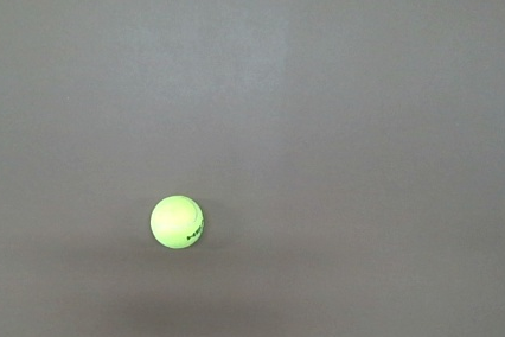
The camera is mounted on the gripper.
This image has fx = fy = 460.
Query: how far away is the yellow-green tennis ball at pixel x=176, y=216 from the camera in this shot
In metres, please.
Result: Around 0.550 metres.
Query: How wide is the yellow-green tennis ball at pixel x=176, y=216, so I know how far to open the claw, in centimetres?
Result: I'd estimate 6.3 centimetres.
